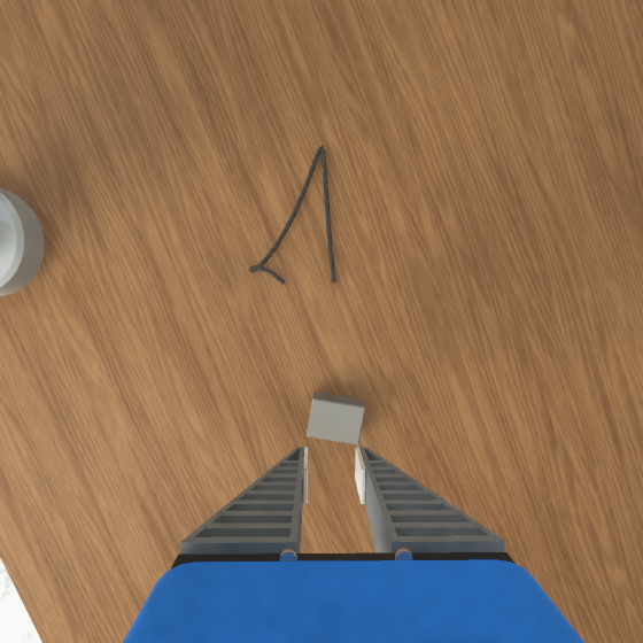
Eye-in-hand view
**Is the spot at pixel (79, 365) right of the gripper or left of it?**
left

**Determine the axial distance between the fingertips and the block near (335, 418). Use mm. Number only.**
75

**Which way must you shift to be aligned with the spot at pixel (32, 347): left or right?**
left

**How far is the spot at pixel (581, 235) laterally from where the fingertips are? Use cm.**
20.7 right

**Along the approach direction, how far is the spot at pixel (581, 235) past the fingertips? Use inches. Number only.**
3.5

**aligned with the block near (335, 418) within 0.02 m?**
yes

